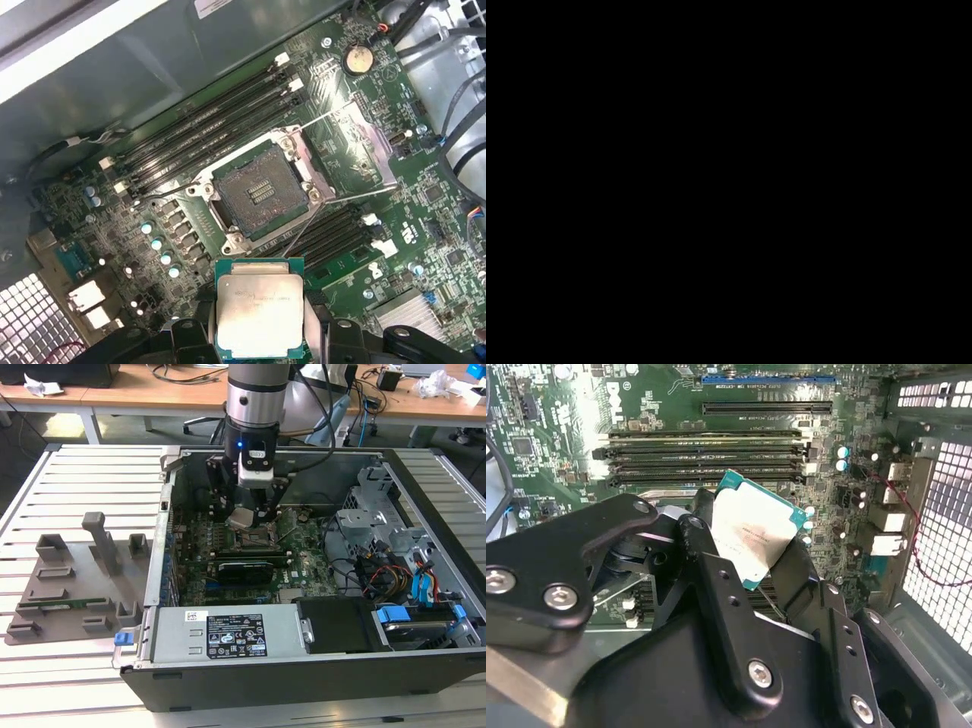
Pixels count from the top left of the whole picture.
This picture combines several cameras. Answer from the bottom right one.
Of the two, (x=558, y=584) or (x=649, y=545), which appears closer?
(x=558, y=584)

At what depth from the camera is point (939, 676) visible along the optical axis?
0.588 ft

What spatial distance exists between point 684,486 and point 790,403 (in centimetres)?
9.7

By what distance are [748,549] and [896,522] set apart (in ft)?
0.462

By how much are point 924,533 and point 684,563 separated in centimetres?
19.2

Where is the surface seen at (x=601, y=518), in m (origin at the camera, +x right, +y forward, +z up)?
(-0.037, 0.089, 0.008)

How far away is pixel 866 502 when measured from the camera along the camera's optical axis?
0.247 meters

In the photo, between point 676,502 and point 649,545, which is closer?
point 649,545

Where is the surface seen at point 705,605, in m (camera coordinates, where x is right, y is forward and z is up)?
(-0.006, 0.077, -0.016)

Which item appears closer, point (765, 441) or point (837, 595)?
point (837, 595)

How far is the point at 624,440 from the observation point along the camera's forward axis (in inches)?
8.14

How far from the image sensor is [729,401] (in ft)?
0.688

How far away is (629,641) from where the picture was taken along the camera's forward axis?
0.886ft

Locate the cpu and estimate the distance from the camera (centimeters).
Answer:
(755, 530), 14.4 centimeters

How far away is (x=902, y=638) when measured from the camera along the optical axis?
8.35 inches

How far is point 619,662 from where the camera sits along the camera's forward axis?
59 mm

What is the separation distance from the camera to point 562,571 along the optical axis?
6.6 cm

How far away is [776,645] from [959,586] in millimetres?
161
